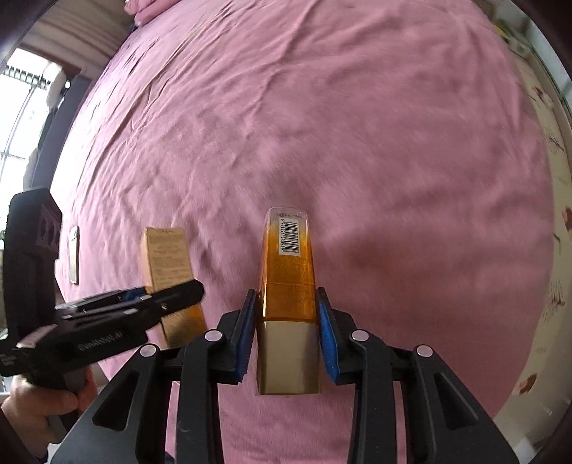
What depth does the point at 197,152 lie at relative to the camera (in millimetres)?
239

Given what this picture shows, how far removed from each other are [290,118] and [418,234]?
162mm

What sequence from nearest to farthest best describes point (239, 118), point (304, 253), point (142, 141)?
point (304, 253) < point (239, 118) < point (142, 141)

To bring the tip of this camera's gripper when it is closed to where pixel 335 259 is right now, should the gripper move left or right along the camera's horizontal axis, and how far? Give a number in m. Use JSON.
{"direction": "right", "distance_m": 0.040}

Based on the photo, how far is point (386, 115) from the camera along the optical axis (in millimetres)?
165

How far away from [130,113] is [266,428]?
61.5 centimetres

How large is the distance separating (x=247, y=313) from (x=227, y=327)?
13 mm

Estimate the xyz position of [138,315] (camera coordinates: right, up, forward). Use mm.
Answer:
(-91, -47, 109)

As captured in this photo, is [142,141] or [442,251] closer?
[442,251]

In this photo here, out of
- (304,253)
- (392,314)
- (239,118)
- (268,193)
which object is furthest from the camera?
(239,118)

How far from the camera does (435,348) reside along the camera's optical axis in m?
0.136

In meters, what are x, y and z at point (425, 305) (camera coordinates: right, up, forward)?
(0.113, -0.053, 0.144)

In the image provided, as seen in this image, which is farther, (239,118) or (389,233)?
(239,118)

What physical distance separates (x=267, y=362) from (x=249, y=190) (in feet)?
0.516

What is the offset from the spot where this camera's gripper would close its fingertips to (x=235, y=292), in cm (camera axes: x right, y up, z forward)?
(-4.7, -1.3, 7.0)

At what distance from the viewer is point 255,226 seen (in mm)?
200

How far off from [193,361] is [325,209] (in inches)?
5.87

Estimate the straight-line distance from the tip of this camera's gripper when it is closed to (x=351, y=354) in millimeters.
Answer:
62

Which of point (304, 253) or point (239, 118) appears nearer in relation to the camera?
point (304, 253)

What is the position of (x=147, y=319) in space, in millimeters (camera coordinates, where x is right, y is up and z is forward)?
(-89, -52, 115)

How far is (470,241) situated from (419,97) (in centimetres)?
14.7

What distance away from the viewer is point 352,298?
0.541ft

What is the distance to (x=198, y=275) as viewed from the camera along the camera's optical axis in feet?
0.710

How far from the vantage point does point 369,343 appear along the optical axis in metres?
0.073

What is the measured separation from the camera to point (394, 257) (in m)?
0.157

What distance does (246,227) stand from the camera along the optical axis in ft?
0.666

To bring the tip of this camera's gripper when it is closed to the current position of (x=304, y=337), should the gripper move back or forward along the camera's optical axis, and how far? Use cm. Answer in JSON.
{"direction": "back", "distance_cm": 3.0}
